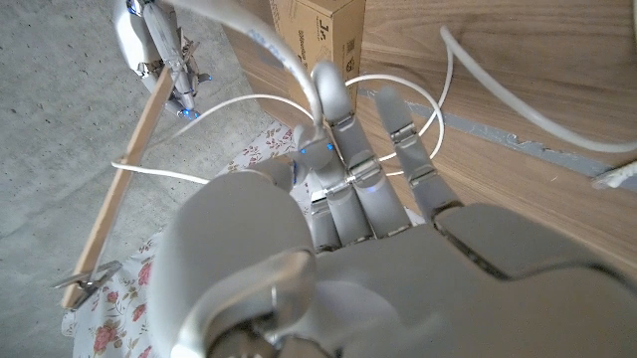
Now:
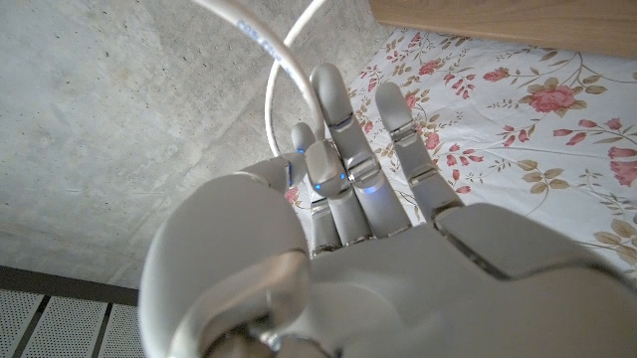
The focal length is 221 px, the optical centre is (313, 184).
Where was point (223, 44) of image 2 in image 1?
[80, 104]
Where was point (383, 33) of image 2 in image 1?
[267, 118]
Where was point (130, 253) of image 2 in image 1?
out of view
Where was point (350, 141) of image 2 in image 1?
moved
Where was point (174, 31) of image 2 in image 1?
[0, 80]
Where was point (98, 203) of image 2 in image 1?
out of view
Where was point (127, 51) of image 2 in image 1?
out of view
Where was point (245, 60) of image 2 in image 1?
[111, 122]
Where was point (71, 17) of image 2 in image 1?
out of view
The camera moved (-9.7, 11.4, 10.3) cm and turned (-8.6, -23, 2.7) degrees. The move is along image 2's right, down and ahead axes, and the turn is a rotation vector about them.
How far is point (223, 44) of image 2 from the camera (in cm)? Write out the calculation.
Same point in image 1: (80, 104)
Lens distortion: small, but non-square pixels can throw off triangulation
Estimated depth ≈ 70.1 cm
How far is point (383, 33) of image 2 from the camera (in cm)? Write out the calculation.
Same point in image 1: (267, 118)
Lens distortion: small, but non-square pixels can throw off triangulation
Estimated depth ≈ 86.1 cm
